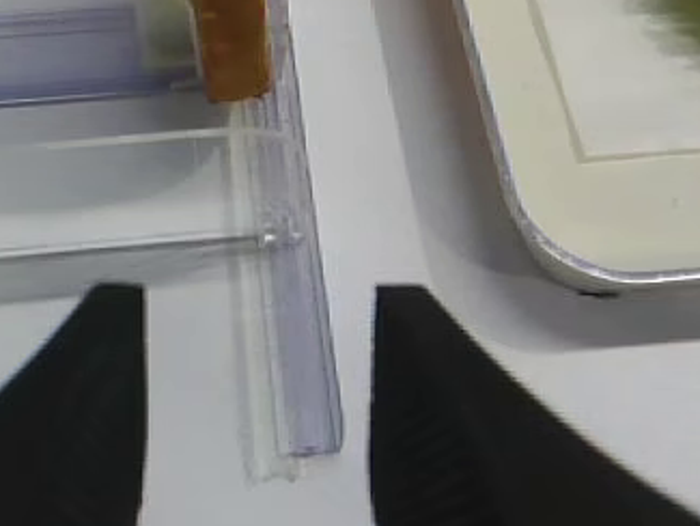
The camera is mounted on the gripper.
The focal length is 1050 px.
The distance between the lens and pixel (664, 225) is 323 millimeters.
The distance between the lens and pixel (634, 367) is 304 millimeters.
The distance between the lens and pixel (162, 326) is 300 millimeters.
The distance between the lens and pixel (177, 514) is 278 millimeters.
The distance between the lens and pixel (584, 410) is 298 millimeters.
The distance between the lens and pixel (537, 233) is 300 millimeters.
